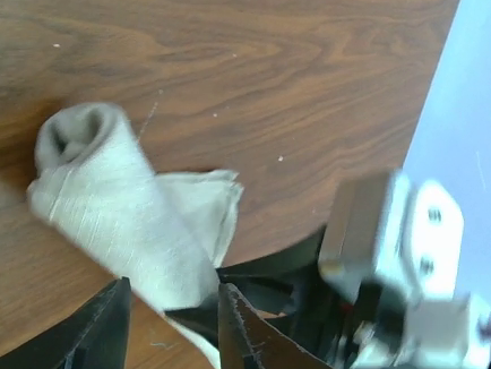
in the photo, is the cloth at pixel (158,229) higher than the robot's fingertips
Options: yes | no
yes
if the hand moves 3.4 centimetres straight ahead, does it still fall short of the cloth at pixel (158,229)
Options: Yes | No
Yes
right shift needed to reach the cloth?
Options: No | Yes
No
